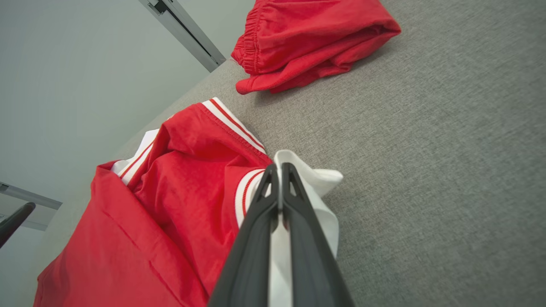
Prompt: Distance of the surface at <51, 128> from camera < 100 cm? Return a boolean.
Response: True

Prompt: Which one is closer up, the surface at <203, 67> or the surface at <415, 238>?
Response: The surface at <415, 238>

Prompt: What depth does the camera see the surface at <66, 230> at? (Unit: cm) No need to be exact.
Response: Around 36 cm

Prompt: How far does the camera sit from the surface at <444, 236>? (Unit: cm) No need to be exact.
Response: Around 10 cm

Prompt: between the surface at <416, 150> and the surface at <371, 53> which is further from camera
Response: The surface at <371, 53>

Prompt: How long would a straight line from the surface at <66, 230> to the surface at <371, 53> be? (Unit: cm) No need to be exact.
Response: Around 55 cm

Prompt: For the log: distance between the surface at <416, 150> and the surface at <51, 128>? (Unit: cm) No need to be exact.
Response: Around 92 cm

